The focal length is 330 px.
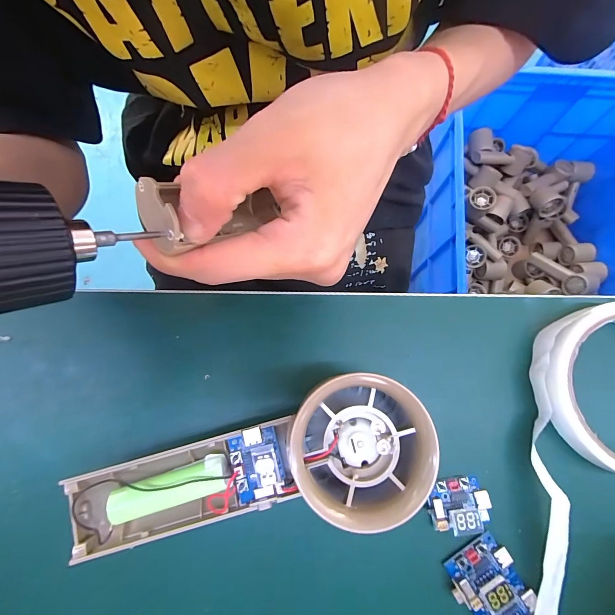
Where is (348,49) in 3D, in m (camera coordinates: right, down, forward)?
(0.024, -0.154, 0.196)

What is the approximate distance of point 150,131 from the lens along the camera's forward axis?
313 mm

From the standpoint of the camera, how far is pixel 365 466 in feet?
0.46

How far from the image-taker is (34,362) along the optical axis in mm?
185

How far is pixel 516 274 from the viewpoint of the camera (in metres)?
0.88

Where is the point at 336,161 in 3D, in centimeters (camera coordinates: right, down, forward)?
(1.1, -5.7, 12.8)

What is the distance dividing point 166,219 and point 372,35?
170 millimetres

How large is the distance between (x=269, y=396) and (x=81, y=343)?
0.12 m

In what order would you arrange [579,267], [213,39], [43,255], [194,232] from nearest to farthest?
[43,255] < [194,232] < [213,39] < [579,267]

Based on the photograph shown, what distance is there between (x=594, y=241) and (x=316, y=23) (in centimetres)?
96.7

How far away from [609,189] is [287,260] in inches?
40.12

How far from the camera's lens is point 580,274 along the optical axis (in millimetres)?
765

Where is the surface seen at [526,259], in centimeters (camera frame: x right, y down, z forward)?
(58.1, -12.6, 86.9)

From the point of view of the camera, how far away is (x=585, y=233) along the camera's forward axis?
0.84m

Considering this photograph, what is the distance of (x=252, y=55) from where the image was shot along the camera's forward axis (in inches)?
8.94

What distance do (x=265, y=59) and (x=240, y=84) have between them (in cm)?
2.4

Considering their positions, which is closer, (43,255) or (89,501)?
(43,255)

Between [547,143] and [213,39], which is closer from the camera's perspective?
[213,39]

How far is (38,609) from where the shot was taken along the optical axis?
0.16 m

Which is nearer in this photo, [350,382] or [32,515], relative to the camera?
[350,382]

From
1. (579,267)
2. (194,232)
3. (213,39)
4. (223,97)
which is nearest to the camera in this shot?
(194,232)

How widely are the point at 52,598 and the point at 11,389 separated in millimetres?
108

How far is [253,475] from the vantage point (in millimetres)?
150
